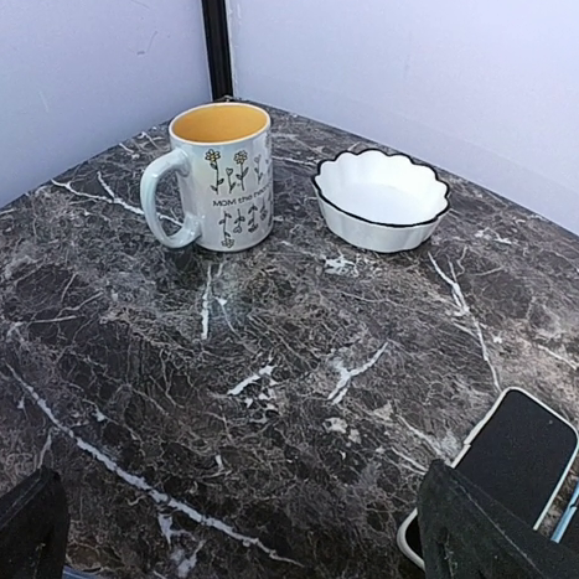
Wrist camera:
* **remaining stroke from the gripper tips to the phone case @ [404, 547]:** 5 centimeters
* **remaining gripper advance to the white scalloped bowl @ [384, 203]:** 36 centimeters
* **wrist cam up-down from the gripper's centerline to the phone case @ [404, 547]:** 14 centimeters down
